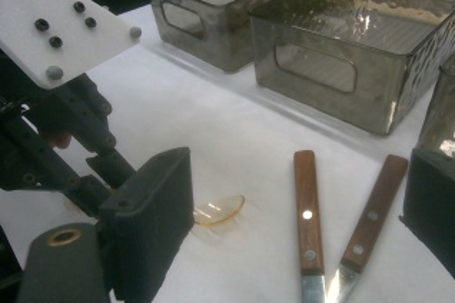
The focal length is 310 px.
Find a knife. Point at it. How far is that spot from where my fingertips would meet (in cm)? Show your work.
Where the fingertips would meet: at (294, 162), depth ≈ 11.2 cm
Knife: at (358, 252), depth ≈ 18.0 cm
Forward = object depth - fingertip depth = 18.0 - 11.2 = 6.8 cm
Right of the fingertips ≈ 4.2 cm
Down from the fingertips ≈ 5.6 cm
Distance = sqrt(forward^2 + right^2 + down^2) = sqrt(6.8^2 + 4.2^2 + 5.6^2) = 9.8 cm
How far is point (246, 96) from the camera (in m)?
0.322
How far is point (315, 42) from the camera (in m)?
0.249
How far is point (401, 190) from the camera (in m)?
0.222
